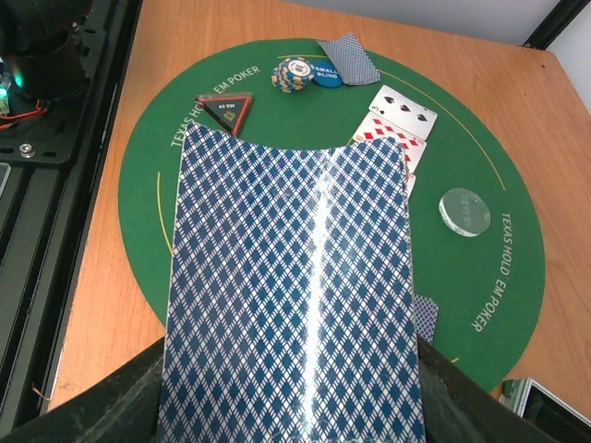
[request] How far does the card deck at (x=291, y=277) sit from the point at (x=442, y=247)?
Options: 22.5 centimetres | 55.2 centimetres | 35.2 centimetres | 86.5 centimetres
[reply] 35.2 centimetres
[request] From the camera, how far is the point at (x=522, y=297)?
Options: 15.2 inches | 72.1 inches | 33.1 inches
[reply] 15.2 inches
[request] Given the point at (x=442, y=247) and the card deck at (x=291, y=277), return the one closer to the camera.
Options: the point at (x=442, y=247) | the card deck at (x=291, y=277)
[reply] the card deck at (x=291, y=277)
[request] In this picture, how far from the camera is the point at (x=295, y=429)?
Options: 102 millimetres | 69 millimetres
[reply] 69 millimetres
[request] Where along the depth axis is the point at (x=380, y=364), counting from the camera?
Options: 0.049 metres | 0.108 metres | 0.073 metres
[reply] 0.073 metres
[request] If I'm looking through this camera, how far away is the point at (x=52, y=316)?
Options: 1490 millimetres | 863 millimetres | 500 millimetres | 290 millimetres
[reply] 290 millimetres
